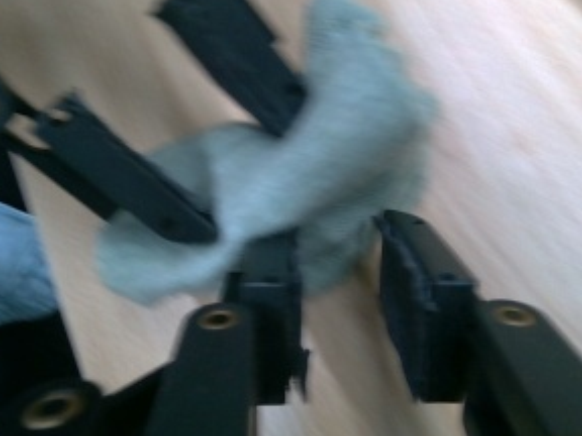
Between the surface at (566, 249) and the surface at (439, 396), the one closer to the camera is the surface at (439, 396).
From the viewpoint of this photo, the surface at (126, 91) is 15 cm away.
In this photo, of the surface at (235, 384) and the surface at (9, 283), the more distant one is the surface at (9, 283).
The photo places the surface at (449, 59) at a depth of 13 cm.
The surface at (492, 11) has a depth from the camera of 13 cm.
